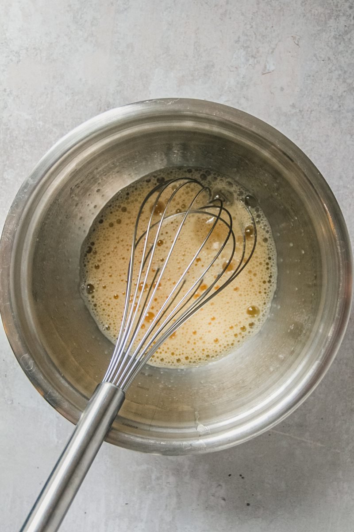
> The bowl interior located at [213, 385] is less than 30 in from camera, true? Reply YES or NO.
YES
> Give me the difference in range between the whisked egg mixture located at [218, 311] and the spot at pixel [257, 420], the first being farther. (in inches) Roughly is fine.
3 in
> is the curved whisk loop located at [183, 283] closer than 49 in to the camera
Reply YES or NO.
YES
> How much distance lies between the whisked egg mixture located at [218, 311] and the bowl interior located at [213, 385], point to point? (in inches) Roughly is fine.
2 in
> Roughly how far is the curved whisk loop located at [183, 283] from the spot at pixel [150, 82] in the actual scene? (in inches) Roughly is fine.
6 in
> For this image, determine the depth of the spot at pixel [178, 230]. (in inches) Roughly is fine.
21 in
